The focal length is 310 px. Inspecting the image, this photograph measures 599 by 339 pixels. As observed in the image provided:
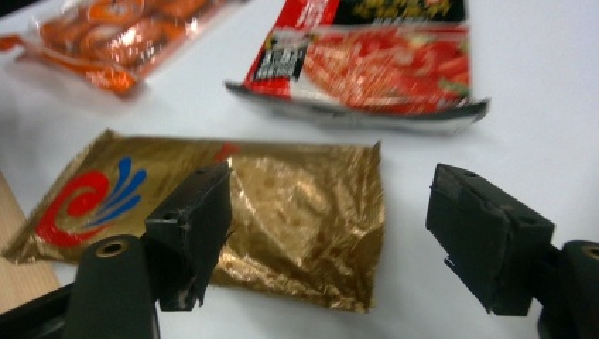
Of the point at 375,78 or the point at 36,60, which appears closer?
the point at 375,78

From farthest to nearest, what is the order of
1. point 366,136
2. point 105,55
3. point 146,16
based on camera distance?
point 146,16 > point 105,55 > point 366,136

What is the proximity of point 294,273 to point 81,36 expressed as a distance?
0.294m

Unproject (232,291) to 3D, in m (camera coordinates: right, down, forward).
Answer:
(-0.034, 0.062, 0.156)

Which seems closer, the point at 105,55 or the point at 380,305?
the point at 380,305

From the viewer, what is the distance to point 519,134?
188mm

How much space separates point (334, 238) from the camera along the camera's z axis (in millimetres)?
145

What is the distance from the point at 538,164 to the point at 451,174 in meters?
0.128

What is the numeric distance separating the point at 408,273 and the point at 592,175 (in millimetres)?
118

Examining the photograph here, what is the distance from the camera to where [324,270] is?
5.31 inches

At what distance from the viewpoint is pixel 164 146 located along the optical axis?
0.189 metres

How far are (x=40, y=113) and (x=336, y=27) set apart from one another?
25.4 centimetres

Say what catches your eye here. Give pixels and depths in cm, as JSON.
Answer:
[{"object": "gold packet", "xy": [283, 212], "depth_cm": 15.0}]

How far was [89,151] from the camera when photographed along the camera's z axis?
0.194 m

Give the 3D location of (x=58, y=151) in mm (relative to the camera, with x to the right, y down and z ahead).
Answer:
(-180, -13, 228)

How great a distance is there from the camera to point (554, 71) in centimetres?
21.4

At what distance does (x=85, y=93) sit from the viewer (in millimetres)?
264

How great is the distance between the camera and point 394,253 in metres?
0.157
